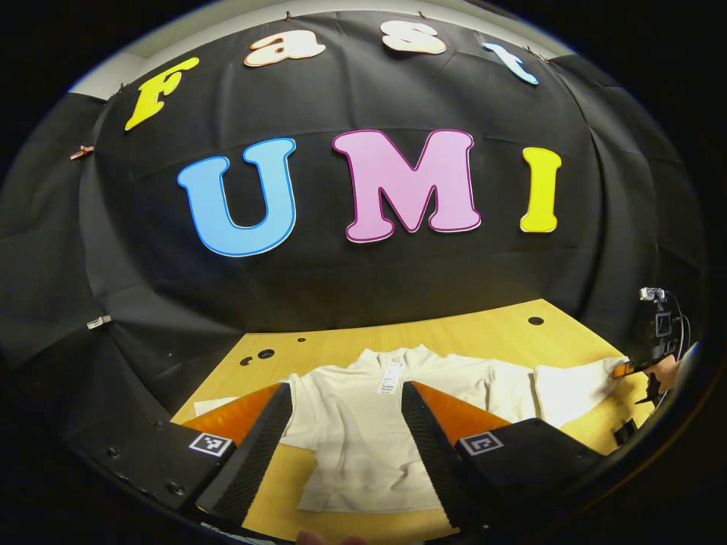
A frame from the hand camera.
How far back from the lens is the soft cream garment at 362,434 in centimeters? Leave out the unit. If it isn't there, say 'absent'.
31.1

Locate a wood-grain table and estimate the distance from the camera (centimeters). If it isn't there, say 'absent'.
468,337, 61.6 cm

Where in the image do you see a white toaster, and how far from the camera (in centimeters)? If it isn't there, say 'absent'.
absent

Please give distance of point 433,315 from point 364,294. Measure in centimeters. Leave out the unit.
23.9

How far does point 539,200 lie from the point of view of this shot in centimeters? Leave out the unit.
54.3

